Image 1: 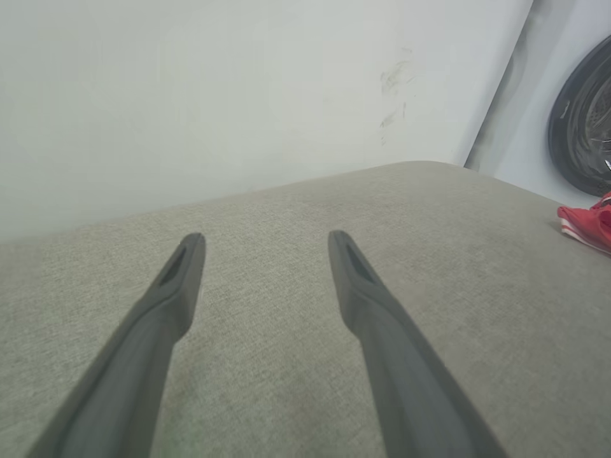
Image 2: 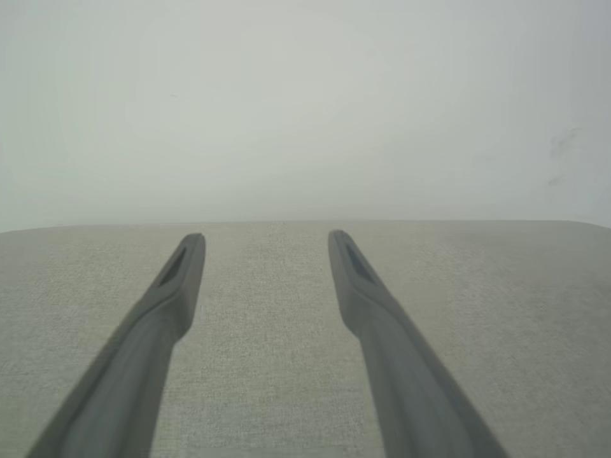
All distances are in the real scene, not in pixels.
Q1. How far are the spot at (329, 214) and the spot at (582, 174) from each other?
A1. Straight line: 62.1 cm.

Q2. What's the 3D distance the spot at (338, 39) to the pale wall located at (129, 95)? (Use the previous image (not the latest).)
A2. I get 34.8 cm.

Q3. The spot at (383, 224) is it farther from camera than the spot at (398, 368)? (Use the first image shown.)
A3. Yes

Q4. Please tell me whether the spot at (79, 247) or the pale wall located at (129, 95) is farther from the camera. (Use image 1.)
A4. The pale wall located at (129, 95) is farther.

